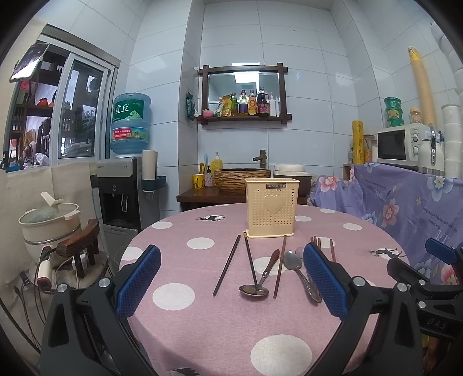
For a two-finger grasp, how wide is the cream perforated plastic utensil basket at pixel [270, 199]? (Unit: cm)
13.2cm
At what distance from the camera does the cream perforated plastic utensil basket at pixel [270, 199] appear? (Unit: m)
0.449m
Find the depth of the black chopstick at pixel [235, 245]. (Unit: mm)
420mm
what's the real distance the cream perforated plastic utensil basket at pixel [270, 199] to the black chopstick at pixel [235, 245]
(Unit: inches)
5.8in
